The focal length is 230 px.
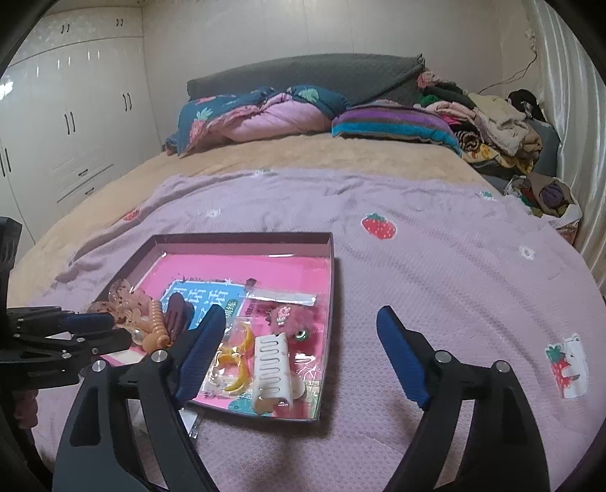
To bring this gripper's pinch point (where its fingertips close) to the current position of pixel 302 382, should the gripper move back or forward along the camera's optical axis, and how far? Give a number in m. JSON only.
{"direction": "forward", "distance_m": 0.045}

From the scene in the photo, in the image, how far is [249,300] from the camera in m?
0.26

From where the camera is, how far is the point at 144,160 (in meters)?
2.15

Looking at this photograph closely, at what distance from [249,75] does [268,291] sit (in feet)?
7.06

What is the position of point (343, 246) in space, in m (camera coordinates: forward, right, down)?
(0.322, 0.059, -0.003)

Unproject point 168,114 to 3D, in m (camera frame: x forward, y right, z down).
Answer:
(2.059, -1.561, -1.578)

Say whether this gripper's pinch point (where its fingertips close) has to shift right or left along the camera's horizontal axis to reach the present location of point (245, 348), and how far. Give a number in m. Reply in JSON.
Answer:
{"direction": "left", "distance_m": 0.053}

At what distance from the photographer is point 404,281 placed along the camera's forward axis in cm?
25.4

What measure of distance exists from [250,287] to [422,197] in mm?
380

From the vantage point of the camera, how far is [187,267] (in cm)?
32.2

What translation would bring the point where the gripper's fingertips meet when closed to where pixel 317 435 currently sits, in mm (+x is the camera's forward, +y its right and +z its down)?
(8, 11, 108)

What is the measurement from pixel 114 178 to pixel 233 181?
2.24 meters

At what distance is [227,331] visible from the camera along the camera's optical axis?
220 mm

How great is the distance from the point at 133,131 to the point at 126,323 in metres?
2.76

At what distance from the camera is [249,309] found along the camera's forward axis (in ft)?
0.82

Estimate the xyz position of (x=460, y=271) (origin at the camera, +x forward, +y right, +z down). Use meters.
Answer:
(0.250, 0.206, 0.030)

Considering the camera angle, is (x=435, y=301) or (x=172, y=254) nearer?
(x=435, y=301)

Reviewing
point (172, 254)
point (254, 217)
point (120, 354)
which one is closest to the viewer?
point (120, 354)

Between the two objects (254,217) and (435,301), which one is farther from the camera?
(254,217)

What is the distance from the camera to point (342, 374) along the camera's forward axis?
0.18 m

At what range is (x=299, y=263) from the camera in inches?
12.24

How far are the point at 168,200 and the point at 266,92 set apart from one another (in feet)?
3.33

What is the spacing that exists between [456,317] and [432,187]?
382 mm

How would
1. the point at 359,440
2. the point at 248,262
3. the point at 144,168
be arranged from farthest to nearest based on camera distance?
1. the point at 144,168
2. the point at 248,262
3. the point at 359,440

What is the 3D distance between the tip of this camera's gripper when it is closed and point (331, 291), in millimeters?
102

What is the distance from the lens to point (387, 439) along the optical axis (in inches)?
4.89

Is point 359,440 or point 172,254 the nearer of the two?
point 359,440
